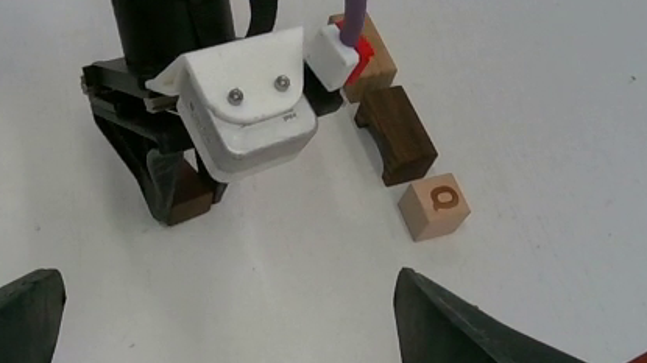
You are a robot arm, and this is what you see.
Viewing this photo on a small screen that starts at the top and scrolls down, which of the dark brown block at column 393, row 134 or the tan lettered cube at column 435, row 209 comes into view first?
The dark brown block.
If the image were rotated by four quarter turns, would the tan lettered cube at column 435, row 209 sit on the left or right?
Right.
